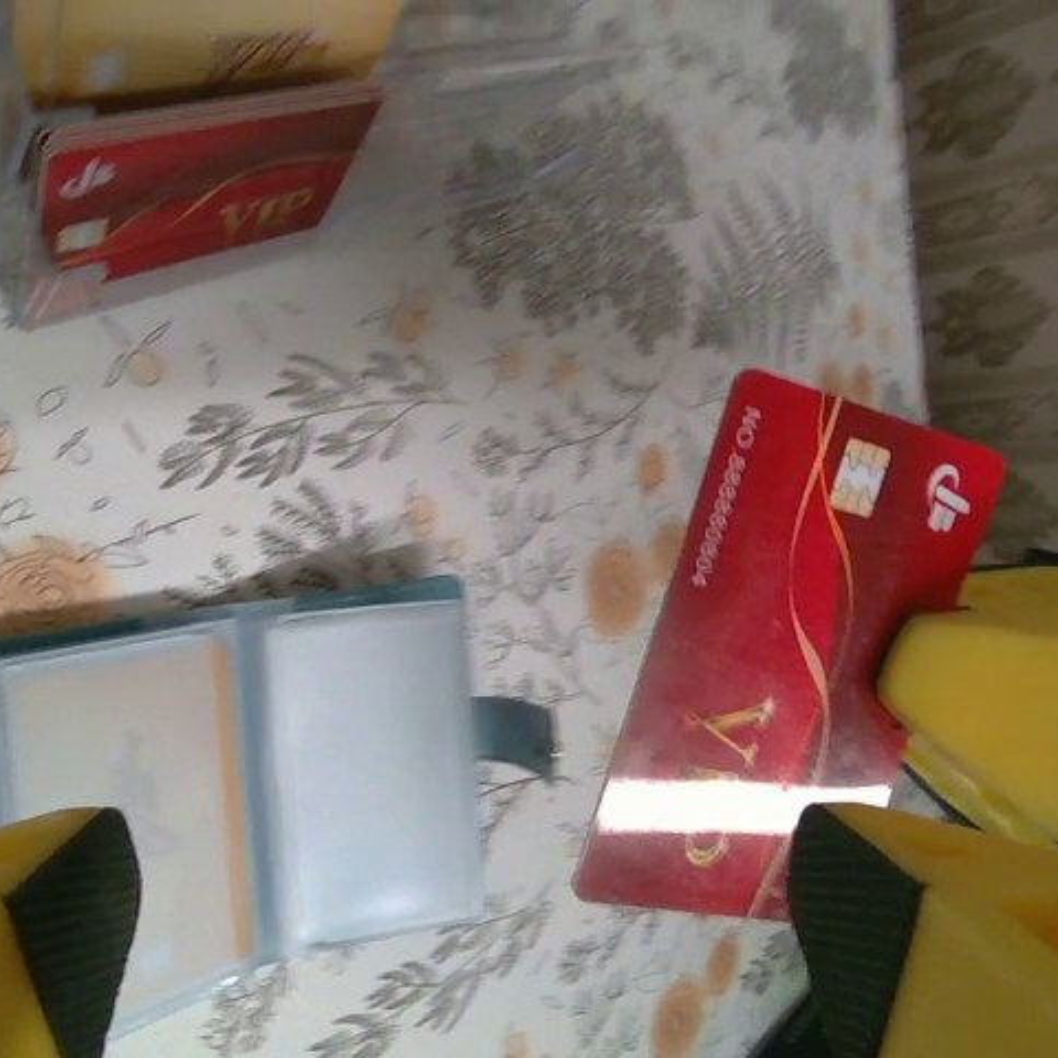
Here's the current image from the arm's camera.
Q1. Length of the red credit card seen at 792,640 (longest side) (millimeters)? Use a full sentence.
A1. Along its longest axis, the red credit card seen at 792,640 measures 84 millimeters.

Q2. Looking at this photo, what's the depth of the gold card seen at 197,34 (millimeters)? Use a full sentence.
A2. The photo places the gold card seen at 197,34 at a depth of 173 millimeters.

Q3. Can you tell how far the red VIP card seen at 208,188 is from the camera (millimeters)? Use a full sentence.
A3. Along the camera's viewing axis, the red VIP card seen at 208,188 is 198 millimeters out.

